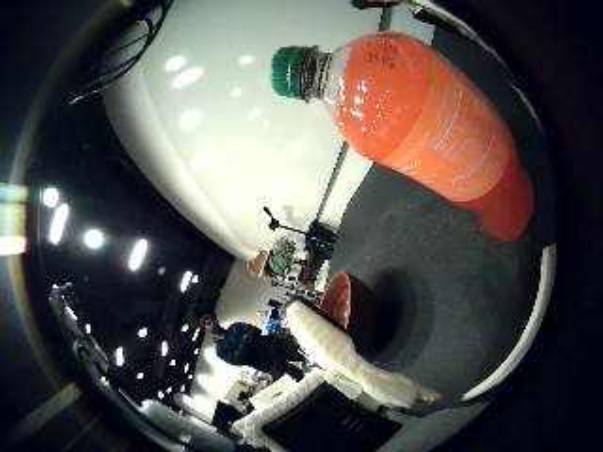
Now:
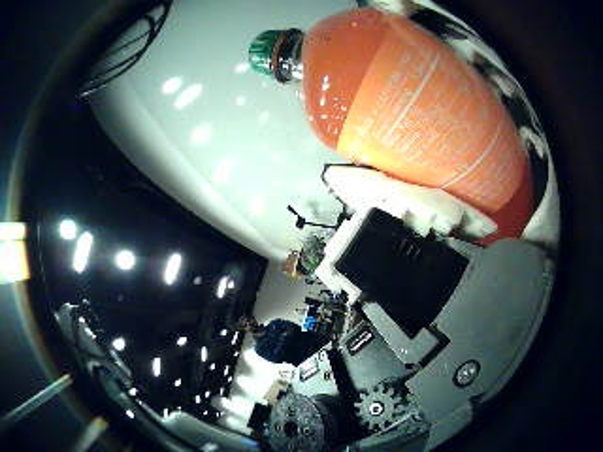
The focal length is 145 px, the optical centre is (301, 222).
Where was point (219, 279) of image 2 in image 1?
[183, 272]
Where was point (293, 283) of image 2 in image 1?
[258, 284]
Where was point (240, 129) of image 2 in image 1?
[231, 121]
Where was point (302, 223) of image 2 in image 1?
[275, 225]
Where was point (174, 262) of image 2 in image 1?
[140, 247]
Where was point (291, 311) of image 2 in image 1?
[253, 313]
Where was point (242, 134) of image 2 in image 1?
[231, 127]
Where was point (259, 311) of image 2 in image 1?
[221, 310]
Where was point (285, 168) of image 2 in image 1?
[267, 168]
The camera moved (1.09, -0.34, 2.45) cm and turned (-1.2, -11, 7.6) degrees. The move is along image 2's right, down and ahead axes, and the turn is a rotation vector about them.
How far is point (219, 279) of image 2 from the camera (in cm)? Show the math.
Same point in image 1: (183, 272)
Lens distortion: too large to triangulate
Estimated depth ≈ 404.1 cm
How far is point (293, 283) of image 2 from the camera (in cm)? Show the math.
Same point in image 1: (258, 284)
Lens distortion: small
With the camera's turn undone = (258, 284) rotated by (1.2, 11, -7.6) degrees = (295, 282)
Shift in x = 295 - 293 = 2 px, too small to triangulate
Estimated depth ≈ 591.6 cm
